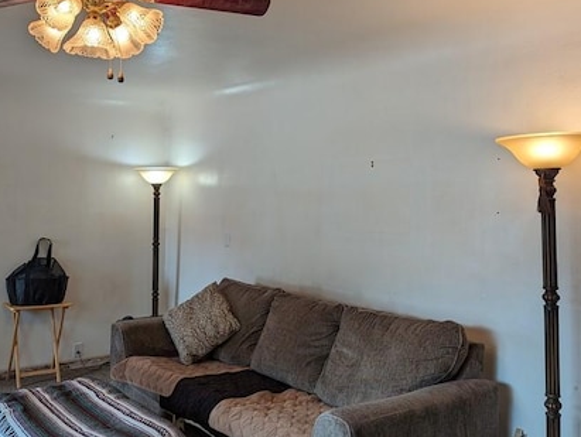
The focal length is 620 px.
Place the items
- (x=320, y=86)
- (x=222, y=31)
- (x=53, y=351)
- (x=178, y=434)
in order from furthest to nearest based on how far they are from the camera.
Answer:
(x=53, y=351) > (x=320, y=86) > (x=222, y=31) > (x=178, y=434)

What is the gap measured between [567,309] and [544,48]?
1.19 m

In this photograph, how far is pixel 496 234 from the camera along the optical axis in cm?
313

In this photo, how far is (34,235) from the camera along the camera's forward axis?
4.91m

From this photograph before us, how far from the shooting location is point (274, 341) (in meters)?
3.59

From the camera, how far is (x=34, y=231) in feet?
16.1

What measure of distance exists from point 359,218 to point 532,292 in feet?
3.72

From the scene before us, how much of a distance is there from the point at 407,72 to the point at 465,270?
115 cm

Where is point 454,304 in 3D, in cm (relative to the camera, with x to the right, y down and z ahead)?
(84, 44, 331)

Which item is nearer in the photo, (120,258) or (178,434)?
(178,434)

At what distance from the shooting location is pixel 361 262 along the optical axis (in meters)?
3.82

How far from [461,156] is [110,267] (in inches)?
130

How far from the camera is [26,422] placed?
2.76 m

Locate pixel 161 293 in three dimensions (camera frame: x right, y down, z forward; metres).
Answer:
(-1.17, 0.68, 5.64)

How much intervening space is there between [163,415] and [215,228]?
188 cm

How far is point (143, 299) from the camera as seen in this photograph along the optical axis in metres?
5.57

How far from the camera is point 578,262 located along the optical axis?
2.83 m

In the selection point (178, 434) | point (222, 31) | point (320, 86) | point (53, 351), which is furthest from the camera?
point (53, 351)

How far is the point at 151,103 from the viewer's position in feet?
17.9

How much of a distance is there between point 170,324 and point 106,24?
2.34 metres

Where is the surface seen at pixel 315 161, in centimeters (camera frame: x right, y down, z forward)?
(17, -38, 413)

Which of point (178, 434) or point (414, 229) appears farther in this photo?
point (414, 229)
